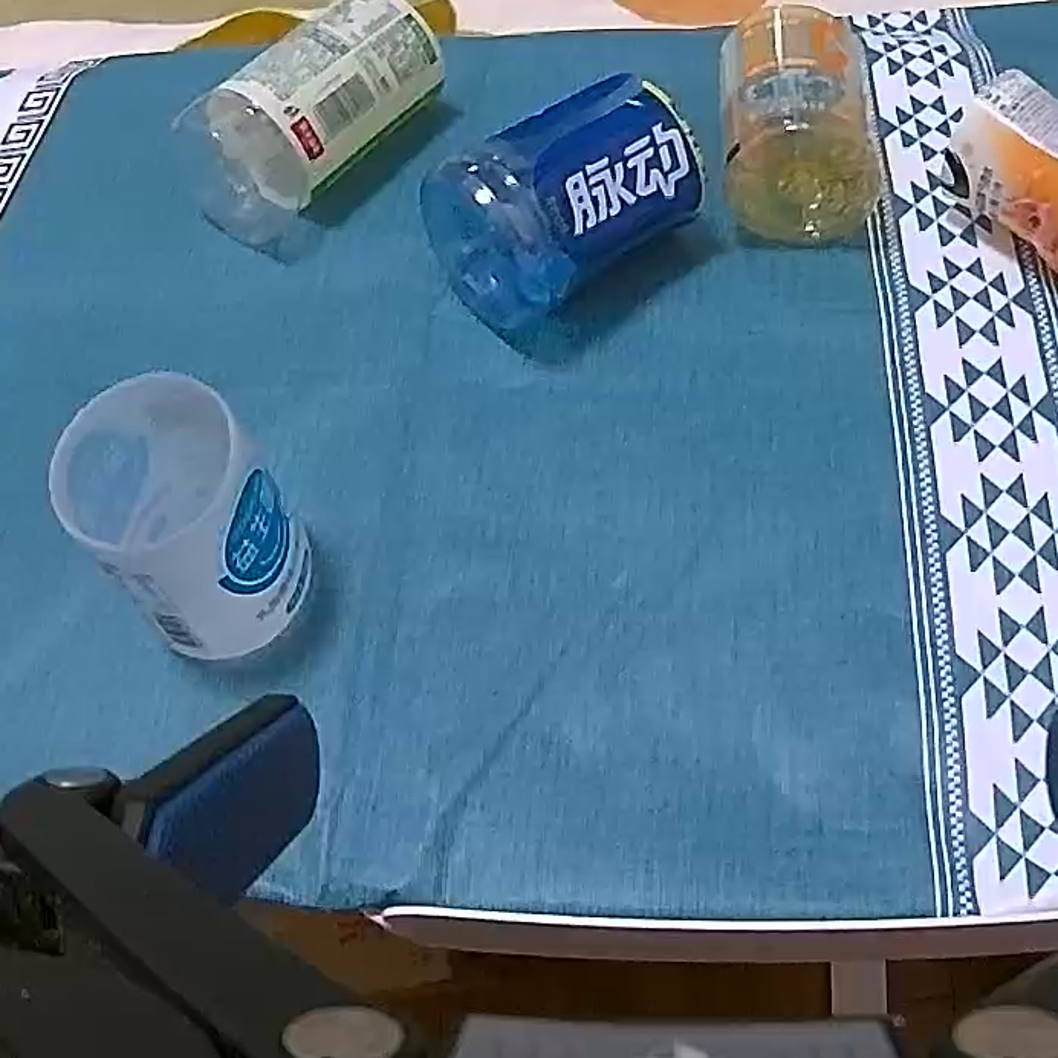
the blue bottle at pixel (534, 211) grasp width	6 cm
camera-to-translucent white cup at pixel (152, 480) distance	32 cm
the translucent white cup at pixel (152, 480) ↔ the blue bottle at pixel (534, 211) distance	15 cm
